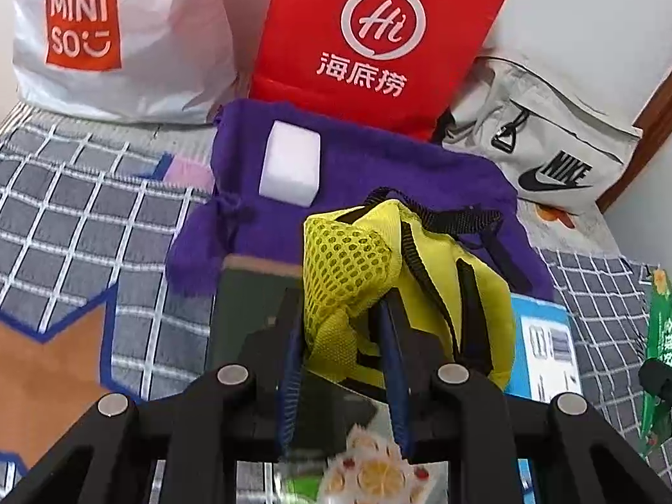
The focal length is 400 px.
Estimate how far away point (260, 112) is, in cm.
40.1
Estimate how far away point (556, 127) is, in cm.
46.0
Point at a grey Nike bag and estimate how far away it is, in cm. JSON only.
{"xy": [546, 145], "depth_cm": 46.8}
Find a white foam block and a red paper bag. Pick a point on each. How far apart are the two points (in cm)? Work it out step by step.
White foam block: at (290, 161), depth: about 36.4 cm
Red paper bag: at (379, 9), depth: about 35.8 cm
Difference across the image: about 17.4 cm
Depth difference = 36.4 - 35.8 = 0.6 cm
Total distance = sqrt(difference across the image^2 + depth difference^2) = sqrt(17.4^2 + 0.6^2) = 17.4 cm
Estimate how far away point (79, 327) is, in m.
0.223
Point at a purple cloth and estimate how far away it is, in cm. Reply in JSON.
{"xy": [346, 176], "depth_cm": 42.3}
